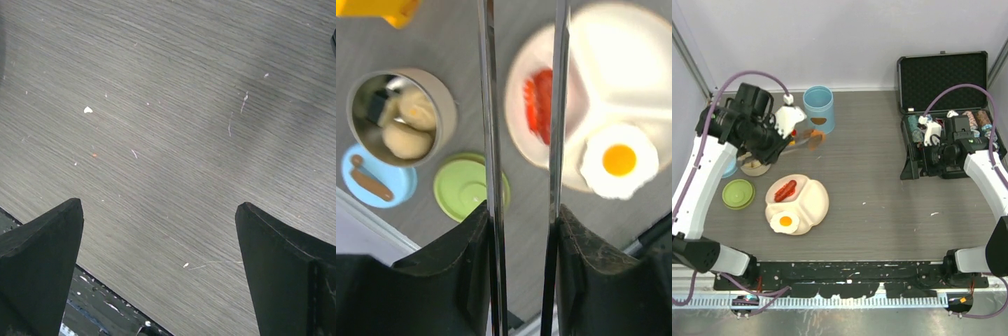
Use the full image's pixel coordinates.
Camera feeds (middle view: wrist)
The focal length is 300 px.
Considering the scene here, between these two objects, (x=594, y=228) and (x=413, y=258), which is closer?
(x=413, y=258)

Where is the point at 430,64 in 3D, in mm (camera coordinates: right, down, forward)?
(-92, -133, 394)

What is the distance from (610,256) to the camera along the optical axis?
3.01 inches

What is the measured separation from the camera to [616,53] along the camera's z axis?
0.315m

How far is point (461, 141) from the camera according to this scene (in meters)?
0.427

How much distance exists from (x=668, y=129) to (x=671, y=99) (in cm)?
3.5

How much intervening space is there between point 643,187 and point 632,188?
0.179ft

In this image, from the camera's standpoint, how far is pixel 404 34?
387 millimetres

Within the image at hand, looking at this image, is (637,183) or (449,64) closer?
(637,183)

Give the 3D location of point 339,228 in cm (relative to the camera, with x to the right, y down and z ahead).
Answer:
(-29.0, 10.6, 55.5)

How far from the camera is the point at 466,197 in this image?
17.52 inches

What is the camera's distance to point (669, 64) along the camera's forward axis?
306mm

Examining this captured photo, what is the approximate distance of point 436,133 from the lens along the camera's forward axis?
394mm

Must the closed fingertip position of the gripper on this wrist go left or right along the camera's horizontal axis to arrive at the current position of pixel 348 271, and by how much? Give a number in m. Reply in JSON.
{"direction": "left", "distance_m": 0.027}

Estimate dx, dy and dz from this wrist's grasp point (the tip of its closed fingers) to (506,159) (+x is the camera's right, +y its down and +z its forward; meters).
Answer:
(-0.006, -0.031, 0.274)

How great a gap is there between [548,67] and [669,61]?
0.423 feet

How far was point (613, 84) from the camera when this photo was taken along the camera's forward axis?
33.1cm

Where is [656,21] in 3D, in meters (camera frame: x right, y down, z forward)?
(0.152, -0.147, 0.290)

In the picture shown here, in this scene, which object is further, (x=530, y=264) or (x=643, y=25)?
(x=530, y=264)

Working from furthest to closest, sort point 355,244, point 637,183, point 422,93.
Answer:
point 355,244 → point 422,93 → point 637,183

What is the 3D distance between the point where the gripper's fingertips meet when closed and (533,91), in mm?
223

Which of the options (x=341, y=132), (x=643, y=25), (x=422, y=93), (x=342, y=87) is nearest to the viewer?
(x=643, y=25)

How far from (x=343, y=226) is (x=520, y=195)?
342 millimetres

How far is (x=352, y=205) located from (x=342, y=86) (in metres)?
0.208

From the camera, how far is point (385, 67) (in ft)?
1.341

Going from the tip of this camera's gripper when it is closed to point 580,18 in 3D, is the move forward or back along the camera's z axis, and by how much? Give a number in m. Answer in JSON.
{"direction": "forward", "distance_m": 0.155}

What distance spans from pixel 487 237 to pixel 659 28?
29.8 cm
